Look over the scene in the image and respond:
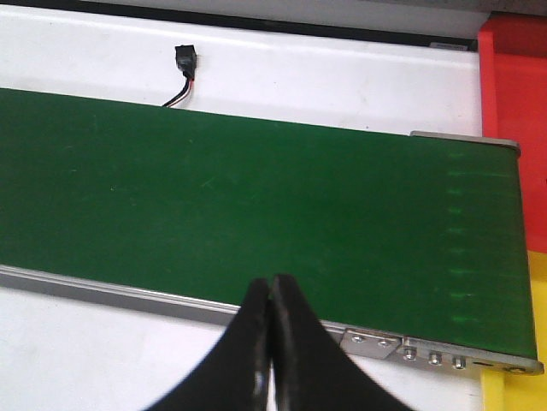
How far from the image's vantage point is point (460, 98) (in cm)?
42.2

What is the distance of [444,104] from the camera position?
0.419 meters

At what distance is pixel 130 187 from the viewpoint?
0.310 meters

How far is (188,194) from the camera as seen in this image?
0.998 ft

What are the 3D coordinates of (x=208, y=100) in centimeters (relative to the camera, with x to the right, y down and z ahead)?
(-6.4, -9.9, 43.8)

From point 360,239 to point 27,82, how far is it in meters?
0.403

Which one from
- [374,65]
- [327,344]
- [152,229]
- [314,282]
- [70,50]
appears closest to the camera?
[327,344]

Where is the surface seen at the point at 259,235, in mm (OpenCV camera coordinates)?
(-8, 27, 287)

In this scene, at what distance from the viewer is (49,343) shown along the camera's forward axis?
0.328 meters

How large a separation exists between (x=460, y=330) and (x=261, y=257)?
0.416 ft

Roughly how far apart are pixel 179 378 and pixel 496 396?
214 millimetres

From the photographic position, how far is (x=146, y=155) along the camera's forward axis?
32.3 cm

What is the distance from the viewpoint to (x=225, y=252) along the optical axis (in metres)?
0.282

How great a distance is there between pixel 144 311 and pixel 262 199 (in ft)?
0.429

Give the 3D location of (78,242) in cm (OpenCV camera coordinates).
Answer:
(-13.2, 3.2, 29.1)

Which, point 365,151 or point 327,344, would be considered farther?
point 365,151

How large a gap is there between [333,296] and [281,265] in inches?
1.51

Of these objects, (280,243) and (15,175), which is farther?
(15,175)

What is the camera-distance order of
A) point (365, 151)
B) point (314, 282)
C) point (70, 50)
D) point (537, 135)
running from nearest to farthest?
point (314, 282)
point (365, 151)
point (537, 135)
point (70, 50)

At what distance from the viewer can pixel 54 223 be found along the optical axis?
0.983ft

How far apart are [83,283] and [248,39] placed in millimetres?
322

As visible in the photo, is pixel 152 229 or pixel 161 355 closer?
pixel 152 229

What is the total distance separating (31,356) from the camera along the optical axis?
1.061 ft
